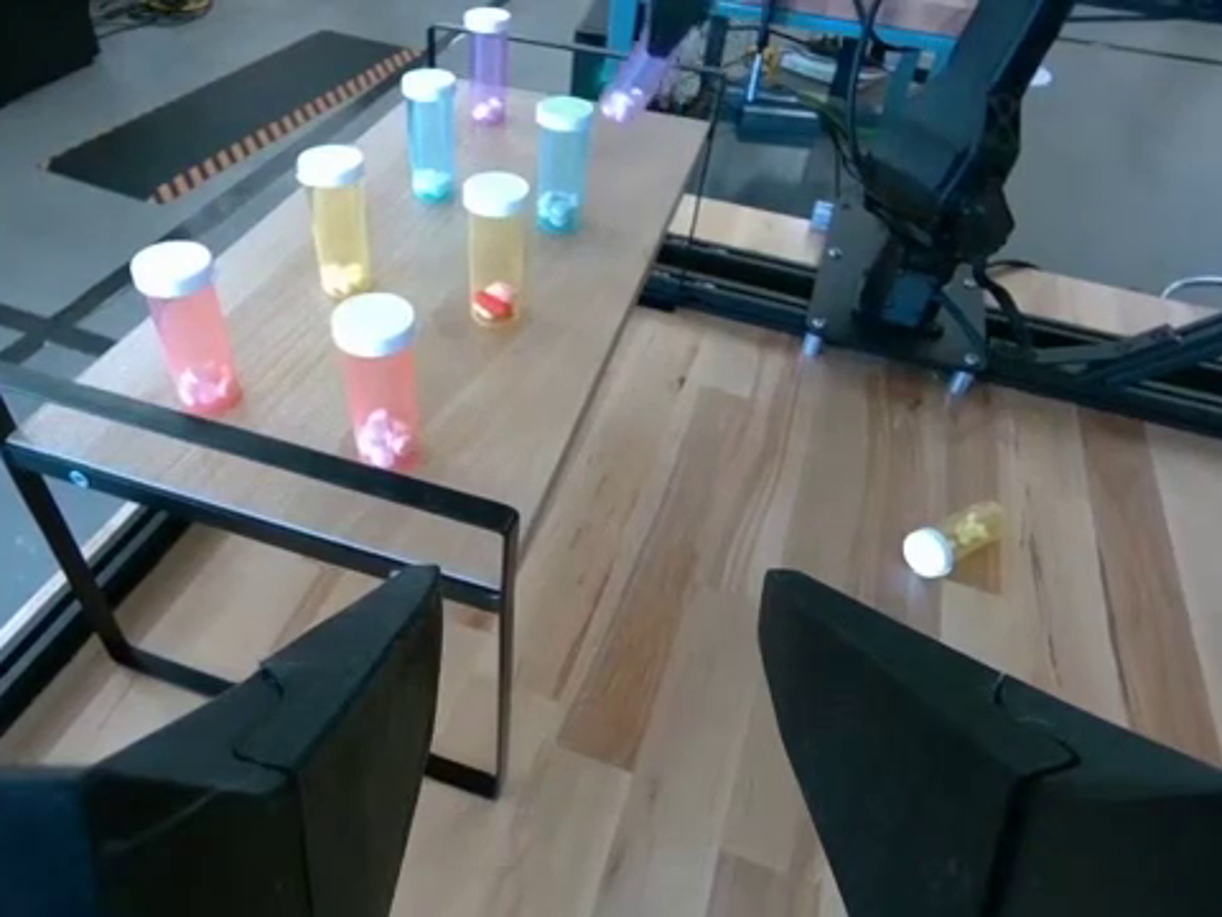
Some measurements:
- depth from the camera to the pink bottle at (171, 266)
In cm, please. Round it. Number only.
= 28
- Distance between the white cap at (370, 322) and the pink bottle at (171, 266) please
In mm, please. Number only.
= 78
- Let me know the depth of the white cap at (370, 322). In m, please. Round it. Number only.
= 0.26
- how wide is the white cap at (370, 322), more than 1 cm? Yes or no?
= Yes.
